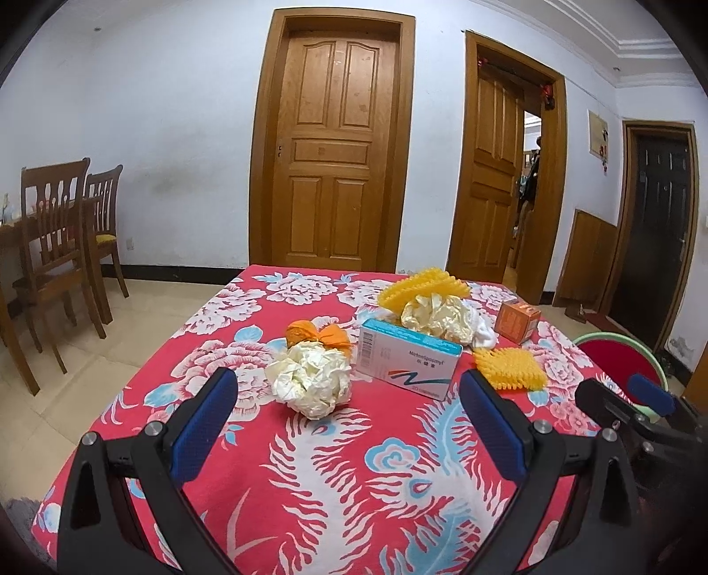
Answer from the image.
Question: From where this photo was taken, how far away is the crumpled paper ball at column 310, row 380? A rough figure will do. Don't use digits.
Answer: Seventeen centimetres.

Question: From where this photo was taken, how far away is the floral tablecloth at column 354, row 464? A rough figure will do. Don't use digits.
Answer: Fifteen centimetres.

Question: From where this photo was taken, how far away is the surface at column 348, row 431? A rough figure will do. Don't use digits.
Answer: Eighteen centimetres.

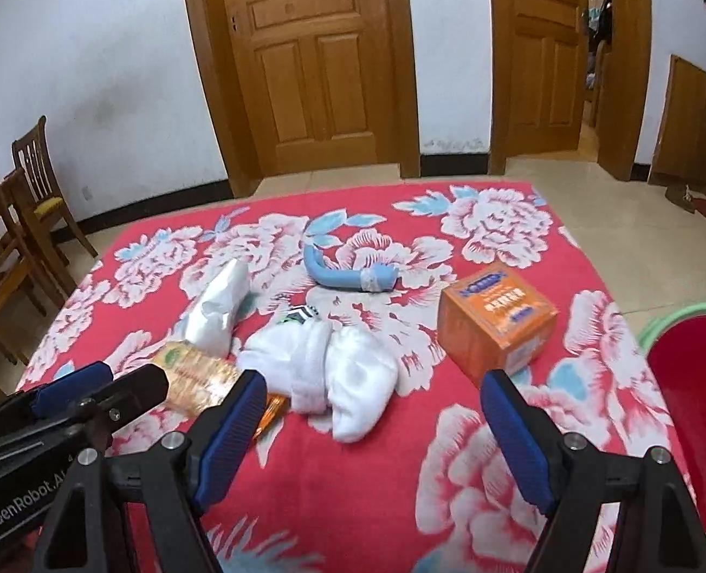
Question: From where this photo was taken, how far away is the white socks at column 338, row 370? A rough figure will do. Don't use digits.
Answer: Fifteen centimetres.

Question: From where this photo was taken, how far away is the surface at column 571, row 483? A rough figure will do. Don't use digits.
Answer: Five centimetres.

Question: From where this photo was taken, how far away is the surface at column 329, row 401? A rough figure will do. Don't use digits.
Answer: Fifteen centimetres.

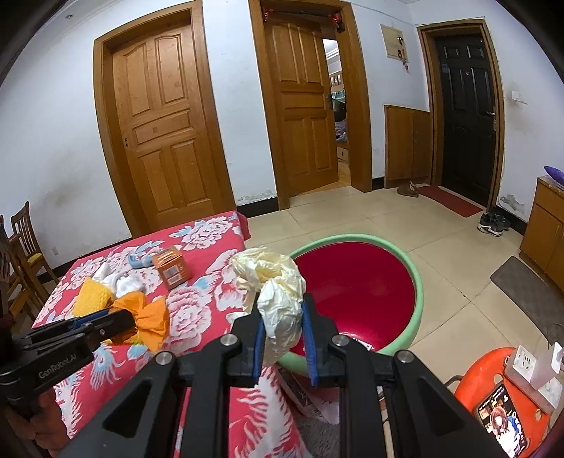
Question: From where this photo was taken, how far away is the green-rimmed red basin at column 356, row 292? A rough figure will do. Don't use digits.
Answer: Thirty-nine centimetres.

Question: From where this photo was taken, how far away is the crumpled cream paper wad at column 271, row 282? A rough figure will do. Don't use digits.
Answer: Eleven centimetres.

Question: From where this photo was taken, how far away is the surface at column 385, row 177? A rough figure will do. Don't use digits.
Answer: One hundred ninety-six centimetres.

